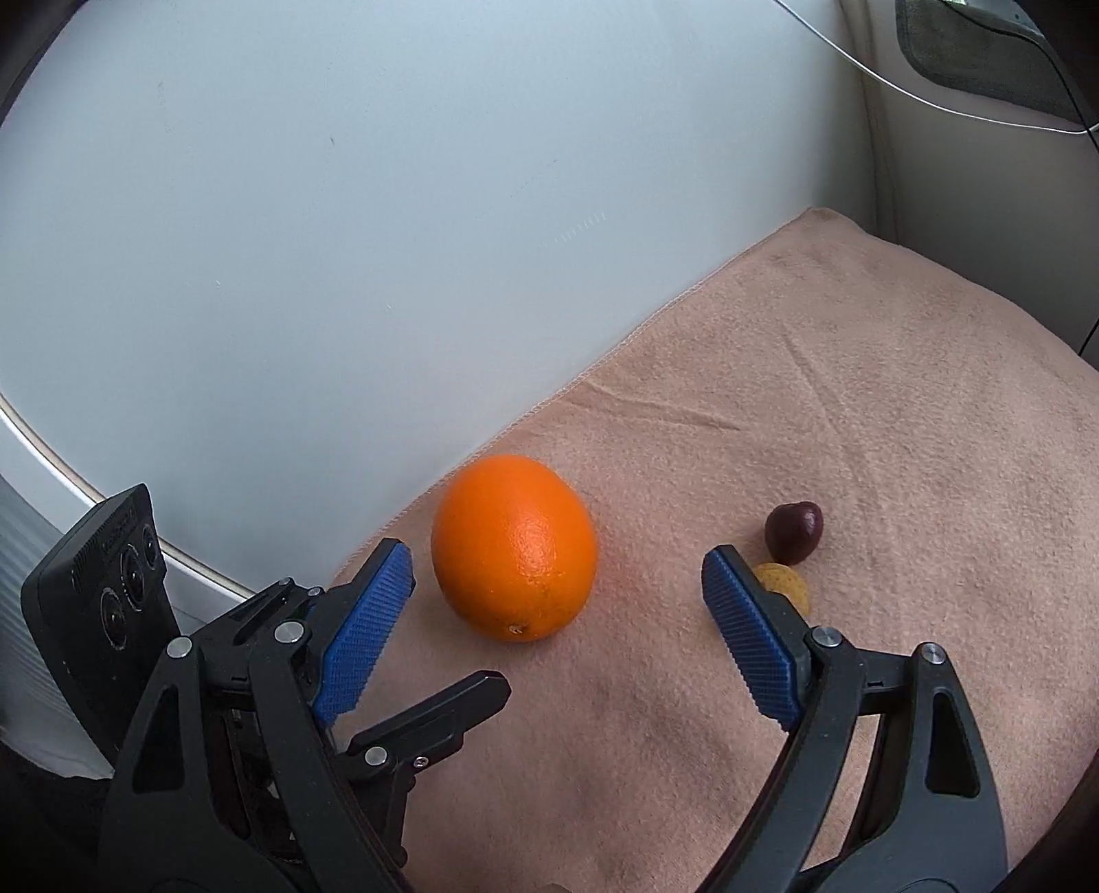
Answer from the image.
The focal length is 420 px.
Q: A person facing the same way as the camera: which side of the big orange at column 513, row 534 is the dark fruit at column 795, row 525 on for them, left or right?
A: right
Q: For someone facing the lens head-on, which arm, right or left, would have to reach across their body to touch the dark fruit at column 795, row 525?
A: right
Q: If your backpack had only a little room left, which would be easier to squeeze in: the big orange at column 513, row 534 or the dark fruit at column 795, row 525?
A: the dark fruit
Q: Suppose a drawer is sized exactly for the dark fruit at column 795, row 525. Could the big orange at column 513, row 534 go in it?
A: no
